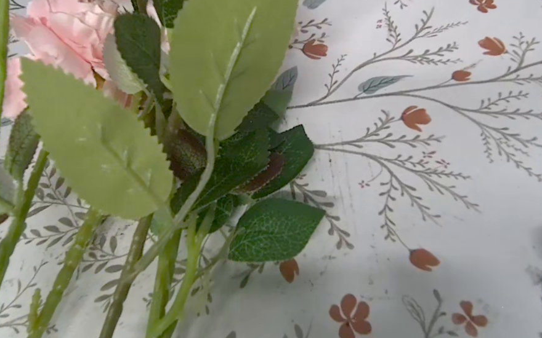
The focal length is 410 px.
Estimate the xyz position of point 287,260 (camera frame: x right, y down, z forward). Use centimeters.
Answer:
(0.7, 3.6, 18.1)

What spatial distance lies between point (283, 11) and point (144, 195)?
7.2cm

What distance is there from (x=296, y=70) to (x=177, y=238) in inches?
4.80

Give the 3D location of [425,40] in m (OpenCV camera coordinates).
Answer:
(0.096, -0.074, 0.248)

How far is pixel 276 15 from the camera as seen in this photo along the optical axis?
5.13 inches

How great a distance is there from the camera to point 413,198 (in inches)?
7.57

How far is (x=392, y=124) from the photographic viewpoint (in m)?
0.216

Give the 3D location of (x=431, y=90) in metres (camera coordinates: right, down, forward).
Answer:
(0.090, -0.042, 0.227)

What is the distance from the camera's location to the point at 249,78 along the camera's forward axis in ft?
0.443

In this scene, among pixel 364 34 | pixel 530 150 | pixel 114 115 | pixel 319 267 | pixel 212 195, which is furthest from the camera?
pixel 364 34

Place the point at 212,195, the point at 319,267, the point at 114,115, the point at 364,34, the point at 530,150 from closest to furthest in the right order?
the point at 114,115, the point at 212,195, the point at 319,267, the point at 530,150, the point at 364,34

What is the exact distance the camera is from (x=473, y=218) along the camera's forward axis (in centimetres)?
18.4

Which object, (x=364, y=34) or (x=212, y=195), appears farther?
(x=364, y=34)

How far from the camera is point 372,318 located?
166mm

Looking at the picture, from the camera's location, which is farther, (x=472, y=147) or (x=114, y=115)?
(x=472, y=147)

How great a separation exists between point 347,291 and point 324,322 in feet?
0.050

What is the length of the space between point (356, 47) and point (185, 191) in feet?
0.487

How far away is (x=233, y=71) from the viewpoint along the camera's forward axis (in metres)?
0.132

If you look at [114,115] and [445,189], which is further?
[445,189]

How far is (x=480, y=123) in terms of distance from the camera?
0.697 feet

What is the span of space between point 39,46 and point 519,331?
23.4 centimetres

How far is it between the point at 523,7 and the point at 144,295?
276 millimetres

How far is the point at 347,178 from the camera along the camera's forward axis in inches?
7.89
